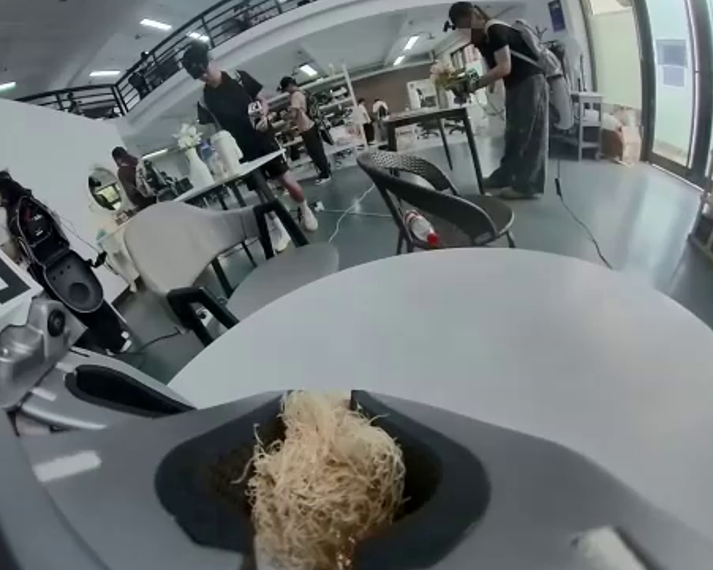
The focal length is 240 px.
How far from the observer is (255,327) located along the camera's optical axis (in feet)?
0.69

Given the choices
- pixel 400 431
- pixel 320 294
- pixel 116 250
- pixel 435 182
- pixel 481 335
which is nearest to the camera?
pixel 400 431

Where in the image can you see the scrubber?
(315, 490)

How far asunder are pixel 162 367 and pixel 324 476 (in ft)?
5.78

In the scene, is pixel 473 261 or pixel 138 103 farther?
pixel 138 103

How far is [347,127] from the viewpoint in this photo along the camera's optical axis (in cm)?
375.3

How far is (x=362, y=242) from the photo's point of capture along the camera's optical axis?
1.69 metres

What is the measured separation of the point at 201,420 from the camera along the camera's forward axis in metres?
0.06

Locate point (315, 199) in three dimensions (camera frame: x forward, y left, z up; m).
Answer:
(2.797, 0.492, 1.050)

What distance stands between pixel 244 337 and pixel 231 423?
151 mm

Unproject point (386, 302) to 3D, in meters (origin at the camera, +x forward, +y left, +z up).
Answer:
(0.200, -0.025, -0.014)

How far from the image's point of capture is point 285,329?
202mm

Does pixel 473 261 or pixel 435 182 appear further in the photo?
pixel 435 182

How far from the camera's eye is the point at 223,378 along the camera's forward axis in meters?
0.17

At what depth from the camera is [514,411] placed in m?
0.11

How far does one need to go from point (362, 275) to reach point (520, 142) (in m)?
1.83

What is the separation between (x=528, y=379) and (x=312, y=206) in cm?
272.9

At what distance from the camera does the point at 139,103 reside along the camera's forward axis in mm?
2428
